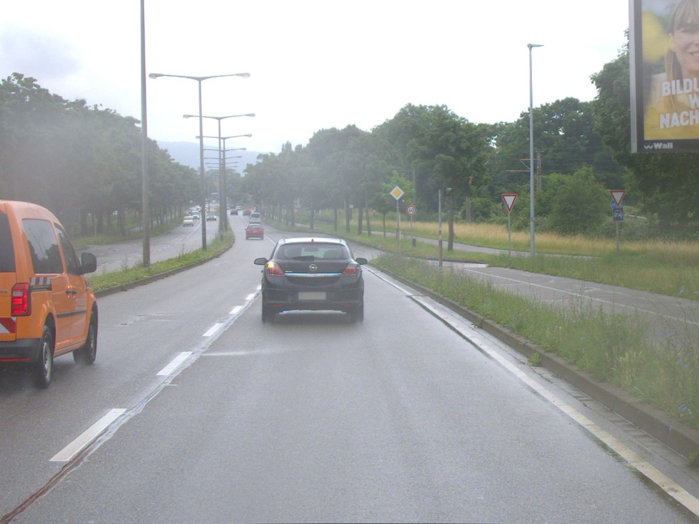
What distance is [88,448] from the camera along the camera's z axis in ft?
33.8

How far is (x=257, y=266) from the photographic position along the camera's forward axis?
23.8m

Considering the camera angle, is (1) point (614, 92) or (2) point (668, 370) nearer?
(2) point (668, 370)

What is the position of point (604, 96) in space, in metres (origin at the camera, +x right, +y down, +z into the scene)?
(10.83, -6.97, 63.48)

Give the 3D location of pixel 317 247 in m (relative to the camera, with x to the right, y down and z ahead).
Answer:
(-0.50, -0.23, 23.89)

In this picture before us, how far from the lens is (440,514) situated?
7890mm

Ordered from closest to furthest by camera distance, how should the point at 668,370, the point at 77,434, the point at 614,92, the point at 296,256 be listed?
the point at 77,434 < the point at 668,370 < the point at 296,256 < the point at 614,92

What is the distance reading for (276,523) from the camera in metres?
7.80

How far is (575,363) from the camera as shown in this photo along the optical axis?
15.7 m

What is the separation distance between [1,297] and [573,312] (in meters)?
7.75

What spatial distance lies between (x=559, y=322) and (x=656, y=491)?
9.34m

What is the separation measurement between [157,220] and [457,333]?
31.0 m

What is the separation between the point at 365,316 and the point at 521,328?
3.82 metres

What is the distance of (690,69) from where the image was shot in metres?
25.5

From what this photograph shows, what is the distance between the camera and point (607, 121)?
66.3m

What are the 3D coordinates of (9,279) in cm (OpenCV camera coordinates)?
(-290, 15, 1279)

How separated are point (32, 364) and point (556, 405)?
4543mm

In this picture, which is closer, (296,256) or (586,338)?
(586,338)

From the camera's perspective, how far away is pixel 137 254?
46043 millimetres

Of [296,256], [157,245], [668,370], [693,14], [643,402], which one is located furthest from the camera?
[157,245]

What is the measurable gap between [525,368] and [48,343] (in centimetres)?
529

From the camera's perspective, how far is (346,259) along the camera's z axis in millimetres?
23727

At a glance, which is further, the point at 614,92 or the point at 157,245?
the point at 614,92
